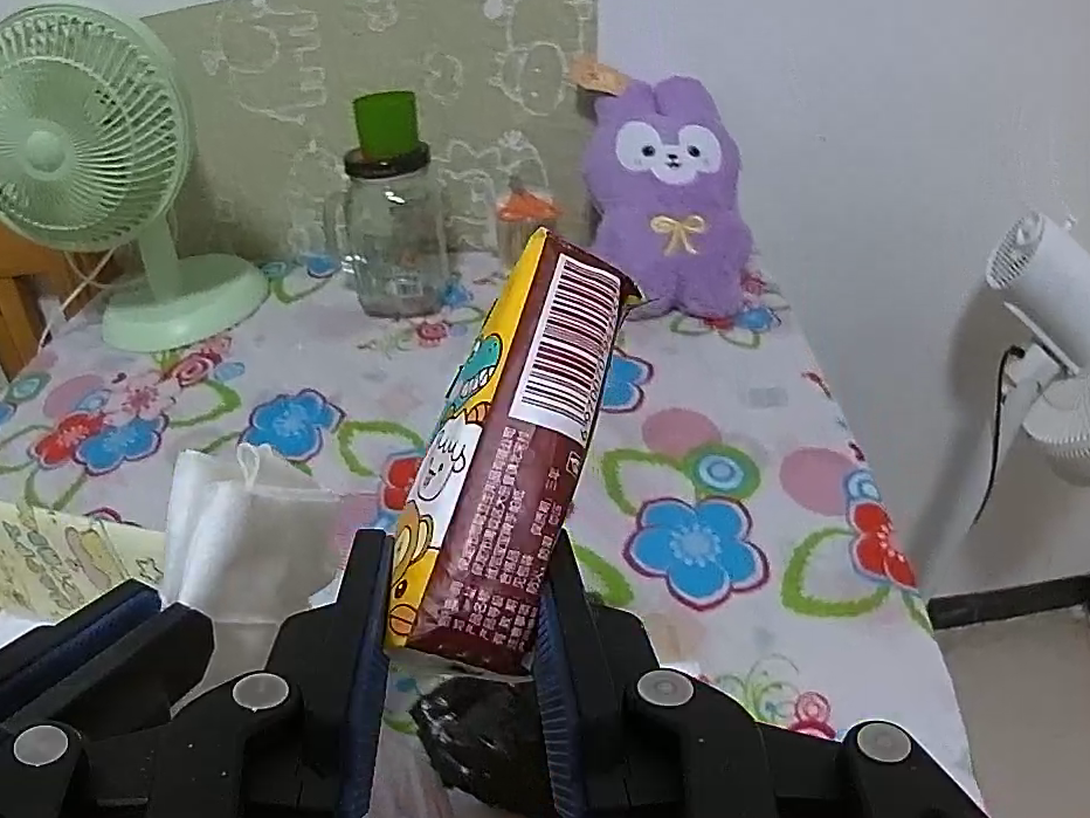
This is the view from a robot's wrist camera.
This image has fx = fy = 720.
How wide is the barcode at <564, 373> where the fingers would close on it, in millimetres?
13 millimetres.

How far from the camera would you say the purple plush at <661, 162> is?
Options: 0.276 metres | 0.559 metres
0.559 metres

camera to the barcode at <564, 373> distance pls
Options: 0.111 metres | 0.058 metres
0.111 metres

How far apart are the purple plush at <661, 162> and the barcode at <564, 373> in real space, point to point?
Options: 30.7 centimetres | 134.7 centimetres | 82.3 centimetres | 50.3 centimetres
50.3 centimetres

